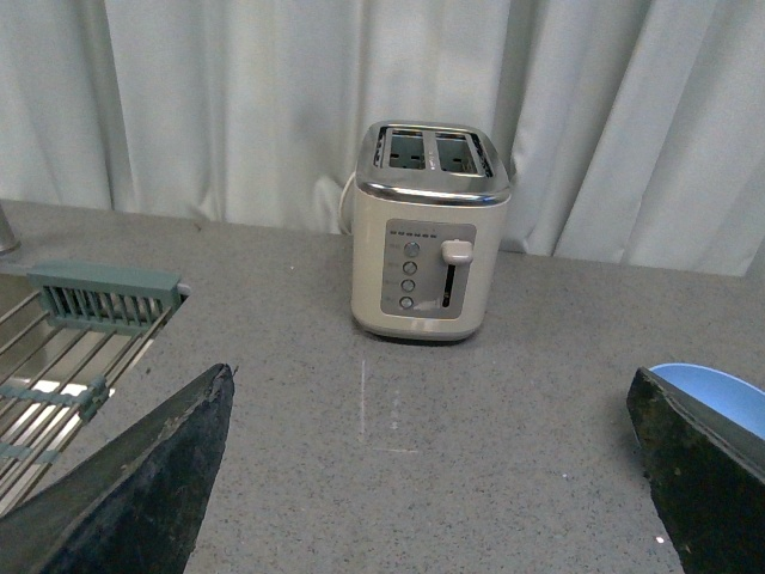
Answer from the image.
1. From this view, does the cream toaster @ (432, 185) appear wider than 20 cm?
no
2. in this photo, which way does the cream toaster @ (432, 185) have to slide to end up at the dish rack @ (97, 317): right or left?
left
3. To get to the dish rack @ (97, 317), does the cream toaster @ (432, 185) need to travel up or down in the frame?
down
